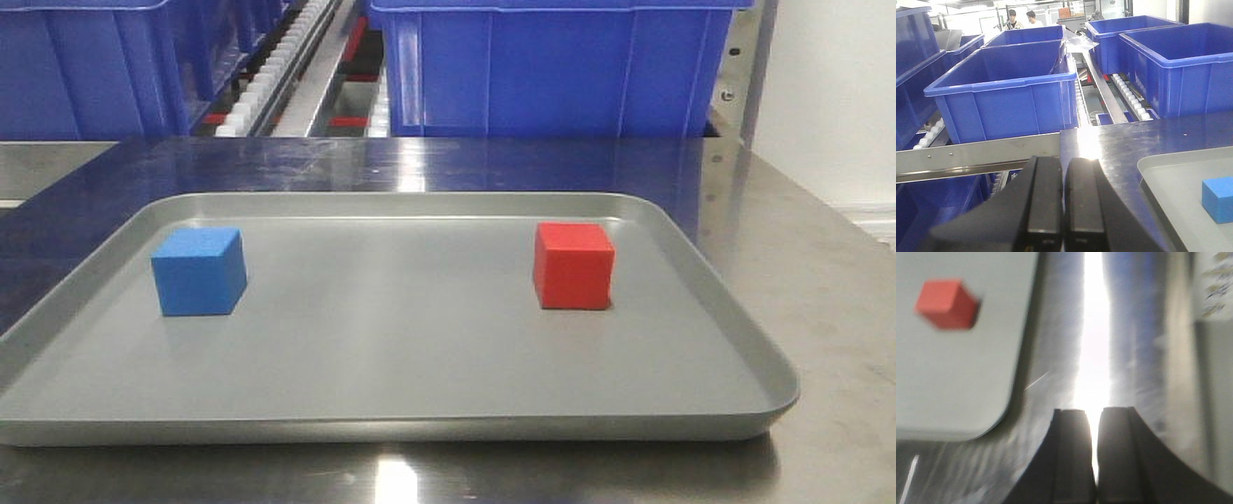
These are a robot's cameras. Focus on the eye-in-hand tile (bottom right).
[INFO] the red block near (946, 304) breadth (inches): 2.3
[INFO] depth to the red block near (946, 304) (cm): 27.8
